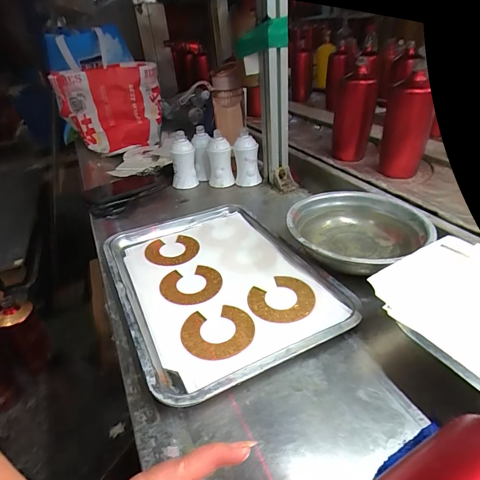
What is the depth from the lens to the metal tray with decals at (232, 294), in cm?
47.6
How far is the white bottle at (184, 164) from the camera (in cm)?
75.3
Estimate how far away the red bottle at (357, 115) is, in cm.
75.8
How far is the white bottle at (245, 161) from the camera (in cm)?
74.3
